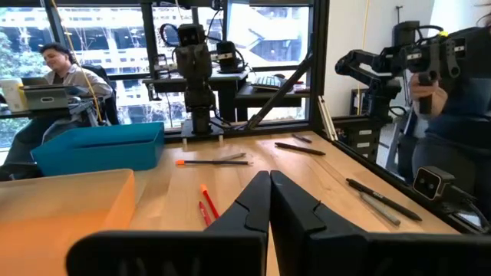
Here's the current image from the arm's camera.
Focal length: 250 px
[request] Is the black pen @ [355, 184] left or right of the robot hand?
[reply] right
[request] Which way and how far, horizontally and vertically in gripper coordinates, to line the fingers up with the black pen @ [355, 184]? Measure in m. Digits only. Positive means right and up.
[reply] 0.192, -0.181
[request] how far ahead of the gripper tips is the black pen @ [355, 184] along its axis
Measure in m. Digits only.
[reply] 0.315
